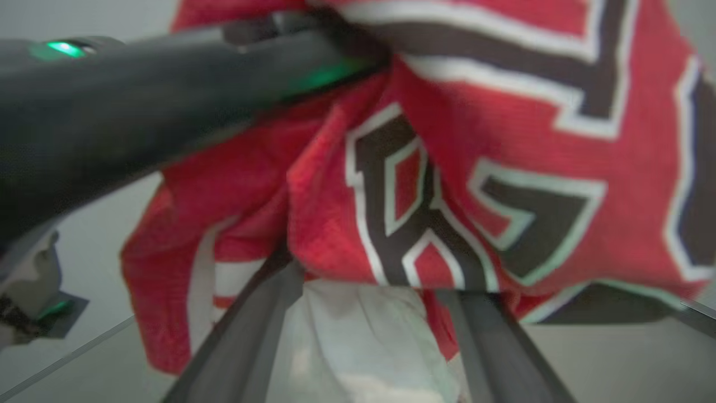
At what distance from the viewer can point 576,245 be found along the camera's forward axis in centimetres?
5.5

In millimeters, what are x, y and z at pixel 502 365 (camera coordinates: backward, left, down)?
(-59, -32, 36)

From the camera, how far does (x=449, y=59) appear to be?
0.164ft

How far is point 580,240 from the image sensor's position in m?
0.06

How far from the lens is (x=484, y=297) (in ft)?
0.24

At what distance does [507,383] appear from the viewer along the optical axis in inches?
2.18

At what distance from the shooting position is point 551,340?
0.54 meters

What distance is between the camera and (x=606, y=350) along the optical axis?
1.687 feet

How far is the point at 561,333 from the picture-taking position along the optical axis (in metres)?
0.55

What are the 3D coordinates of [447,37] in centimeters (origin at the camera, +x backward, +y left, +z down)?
(-5.0, -1.7, -3.0)

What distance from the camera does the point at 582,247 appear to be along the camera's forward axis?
0.181ft
